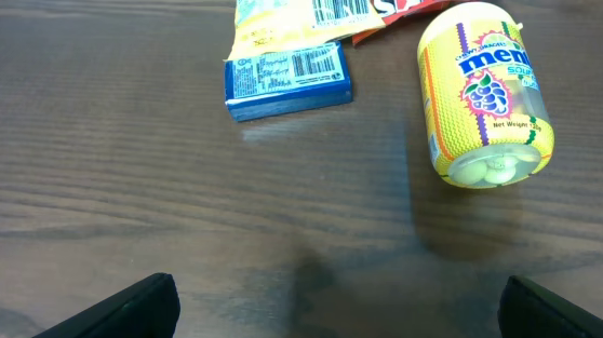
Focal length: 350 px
Question: Operator question: is the small blue box located at (287, 79) to the gripper's left in this view? Answer yes or no.
Answer: yes

Question: What forward distance along the gripper's pointing direction separates the fingertips from the small blue box located at (287, 79)?
Answer: 6 inches

Question: Does the robot need to move its hand up or down, as its camera sees things, to point at the small blue box located at (287, 79)?
Answer: up

